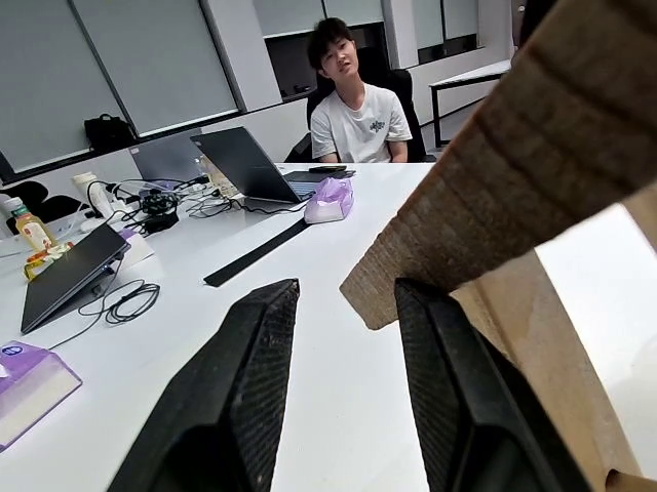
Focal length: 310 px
From the lens, the spot at pixel <28, 409> is about 13.9 in away.
Between the spot at pixel <56, 417> and the spot at pixel <505, 240>, the greater distance from the camera belongs to the spot at pixel <56, 417>.
From where the picture was taken, the spot at pixel <641, 152> is about 1.8 in away.
Of the spot at pixel <377, 293> and the spot at pixel <583, 131>, the one with the larger depth is the spot at pixel <377, 293>.
The distance between the lens and the spot at pixel <629, 145> is 1.8 in.
